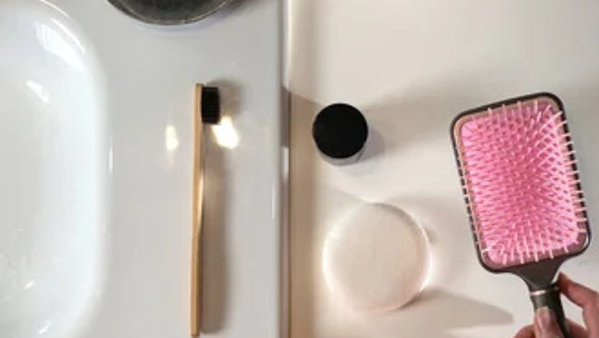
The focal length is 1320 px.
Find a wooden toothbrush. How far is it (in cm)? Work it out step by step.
Location: (198, 148)
Edge pixels: (193, 337), (206, 84)
Span in pixels = √((206 − 193)² + (337 − 84)²) = 253 px
Physical span ≈ 18.5 cm
Distance from the camera = focal length × physical span ÷ span in pixels = 1320 × 18.5 ÷ 253 = 96.5 cm
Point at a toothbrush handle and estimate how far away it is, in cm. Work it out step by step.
Location: (196, 218)
Edge pixels: (195, 337), (198, 84)
Span in pixels = √((198 − 195)² + (337 − 84)²) = 253 px
Physical span ≈ 18.3 cm
Distance from the camera = focal length × physical span ÷ span in pixels = 1320 × 18.3 ÷ 253 = 95.5 cm
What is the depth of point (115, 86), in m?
0.984
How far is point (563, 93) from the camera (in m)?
1.001
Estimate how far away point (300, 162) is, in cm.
99.9
